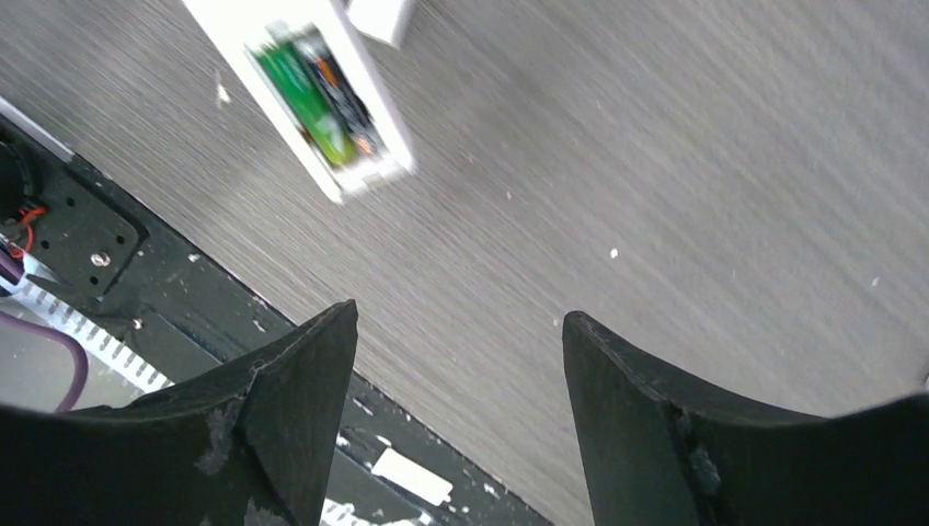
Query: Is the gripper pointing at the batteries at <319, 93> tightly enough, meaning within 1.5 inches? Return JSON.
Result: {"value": false}
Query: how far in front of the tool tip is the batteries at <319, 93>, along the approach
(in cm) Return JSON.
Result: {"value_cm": 5}
